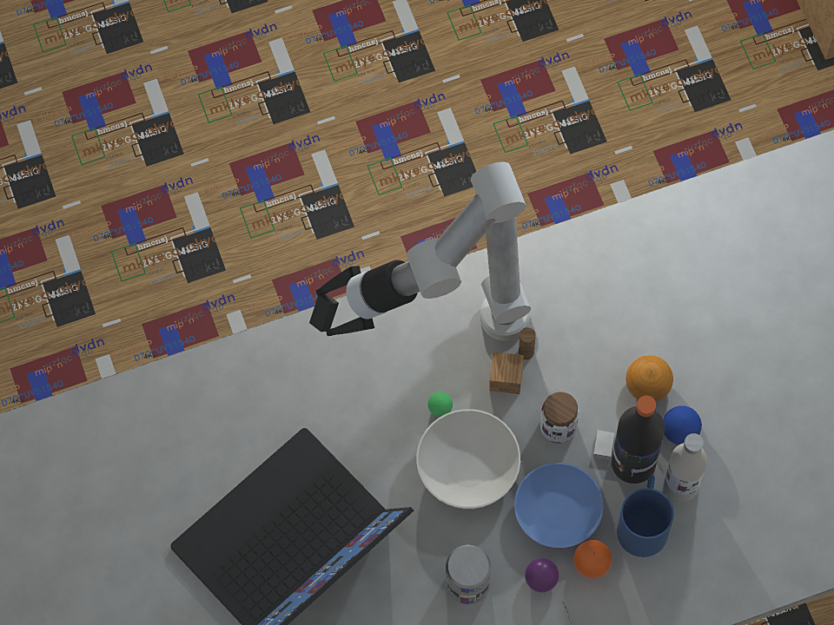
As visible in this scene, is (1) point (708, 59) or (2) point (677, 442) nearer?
(2) point (677, 442)

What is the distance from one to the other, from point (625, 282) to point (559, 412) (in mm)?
316

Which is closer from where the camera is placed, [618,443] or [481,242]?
[618,443]

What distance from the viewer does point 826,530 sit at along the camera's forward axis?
13.522 feet

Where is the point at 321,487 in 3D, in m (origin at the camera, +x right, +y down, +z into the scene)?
(-0.160, 0.295, 4.149)

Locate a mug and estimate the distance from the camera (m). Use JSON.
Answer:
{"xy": [645, 521], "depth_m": 4.128}

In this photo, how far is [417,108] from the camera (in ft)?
17.055

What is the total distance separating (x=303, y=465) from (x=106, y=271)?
1.073 meters

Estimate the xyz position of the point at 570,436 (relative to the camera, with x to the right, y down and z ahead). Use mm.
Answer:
(260, 210, 4163)

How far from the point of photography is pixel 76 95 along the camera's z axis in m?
5.221

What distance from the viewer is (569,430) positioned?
413.1cm

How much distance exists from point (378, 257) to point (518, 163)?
360 mm

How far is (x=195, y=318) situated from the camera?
16.518 ft

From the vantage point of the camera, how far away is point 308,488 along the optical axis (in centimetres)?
414.8

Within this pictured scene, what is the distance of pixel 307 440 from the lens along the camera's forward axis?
4.180 meters

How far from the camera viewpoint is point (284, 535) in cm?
412.0

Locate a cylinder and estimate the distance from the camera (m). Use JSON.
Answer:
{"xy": [526, 343], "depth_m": 4.163}

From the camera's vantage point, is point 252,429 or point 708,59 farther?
point 708,59

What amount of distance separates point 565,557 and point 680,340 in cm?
43.9
